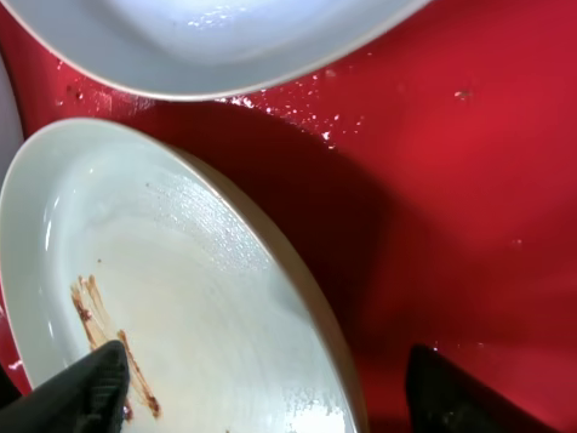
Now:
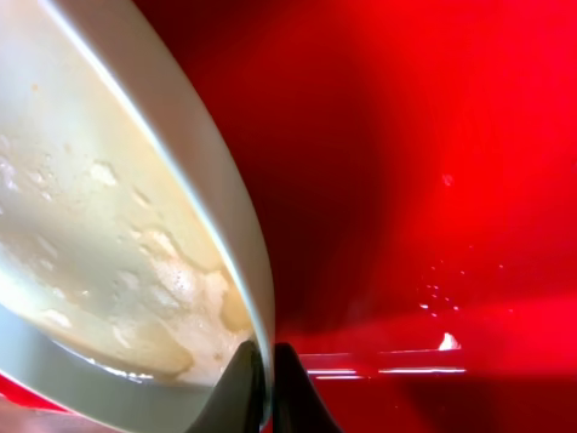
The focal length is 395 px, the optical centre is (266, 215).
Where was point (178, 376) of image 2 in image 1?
out of view
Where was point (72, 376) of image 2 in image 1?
out of view
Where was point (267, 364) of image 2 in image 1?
on the gripper
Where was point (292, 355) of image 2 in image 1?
on the gripper
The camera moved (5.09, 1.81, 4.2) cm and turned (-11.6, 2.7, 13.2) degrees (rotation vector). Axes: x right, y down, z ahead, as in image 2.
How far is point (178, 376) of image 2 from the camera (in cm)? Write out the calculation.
Same point in image 1: out of view, so can't triangulate
Depth ≈ 15.0 cm
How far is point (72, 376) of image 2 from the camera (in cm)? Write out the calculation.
Same point in image 1: out of view, so can't triangulate
Depth ≈ 17.3 cm
